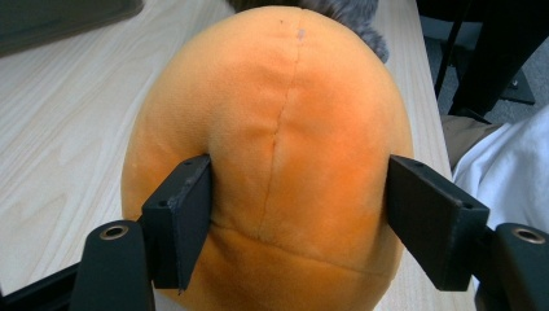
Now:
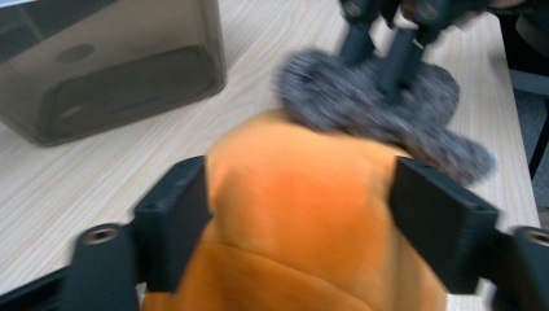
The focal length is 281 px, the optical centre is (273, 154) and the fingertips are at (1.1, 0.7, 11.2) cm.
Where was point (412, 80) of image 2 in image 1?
out of view
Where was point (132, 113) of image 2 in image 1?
[32, 35]
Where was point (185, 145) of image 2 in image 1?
[107, 67]
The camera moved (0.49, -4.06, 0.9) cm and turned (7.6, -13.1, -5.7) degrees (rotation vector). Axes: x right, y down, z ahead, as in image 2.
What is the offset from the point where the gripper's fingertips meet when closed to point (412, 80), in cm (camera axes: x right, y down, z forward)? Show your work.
Same point in image 1: out of view, so can't triangulate
Depth by eye ≈ 12.0 cm
Right of the camera = (x − centre x) × depth ÷ focal length = (412 − 273) × 12.0 ÷ 281 = 5.9 cm
Down from the camera = (y − centre y) × depth ÷ focal length = (80 − 154) × 12.0 ÷ 281 = -3.2 cm
Offset = (right, down, depth) − fingertips = (5.9, -3.2, 12.0) − (1.1, 0.7, 11.2) = (4.8, -3.9, 0.8) cm
Between the fingers? no
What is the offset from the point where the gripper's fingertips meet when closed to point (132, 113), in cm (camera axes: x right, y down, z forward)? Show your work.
Same point in image 1: (32, 35)
Lens distortion: small
With the camera's turn undone = (32, 35) rotated by (-7.6, 13.1, 5.7) degrees = (143, 74)
Shift in y = 74 − 113 = -39 px
Pixels from centre = 74 − 154 = -80 px
Depth = (focal length × move down − pixels from centre × move ahead) ÷ shift = (281 × (-4.06) − (-80) × 0.9) ÷ (-39) = (-1140.86 − (-72)) ÷ (-39) = -1068.86 ÷ (-39) = 27.4 cm
Right of the camera = (x − centre x) × depth ÷ focal length = (132 − 273) × 27.4 ÷ 281 = -13.7 cm
Down from the camera = (y − centre y) × depth ÷ focal length = (113 − 154) × 27.4 ÷ 281 = -4.0 cm
Offset = (right, down, depth) − fingertips = (-13.7, -4.0, 27.4) − (1.1, 0.7, 11.2) = (-14.8, -4.7, 16.2) cm
Between the fingers? no
